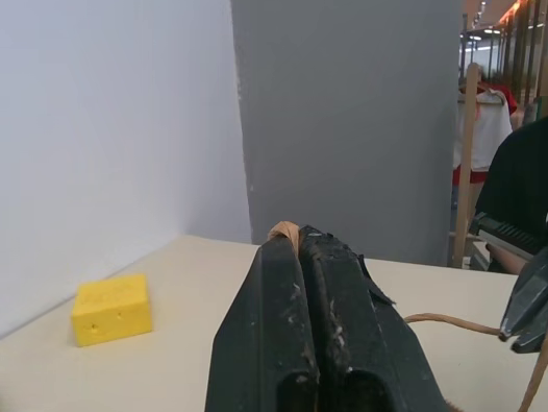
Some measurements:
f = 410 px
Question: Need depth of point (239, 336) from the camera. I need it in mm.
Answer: 64 millimetres

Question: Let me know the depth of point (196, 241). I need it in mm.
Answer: 882 millimetres

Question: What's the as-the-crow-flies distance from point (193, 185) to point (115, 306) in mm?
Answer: 420 millimetres

